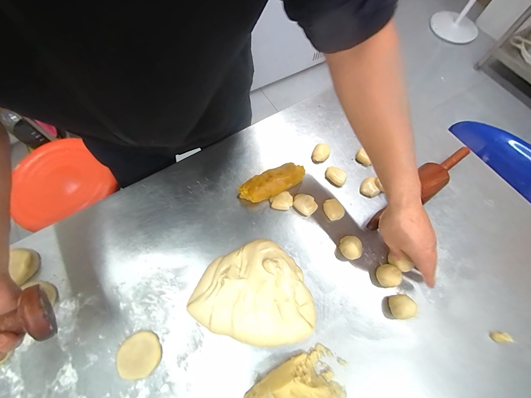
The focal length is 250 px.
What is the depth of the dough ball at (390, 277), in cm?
44.9
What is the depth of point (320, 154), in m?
0.54
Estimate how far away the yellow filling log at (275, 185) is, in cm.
50.6
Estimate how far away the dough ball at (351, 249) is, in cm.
46.6
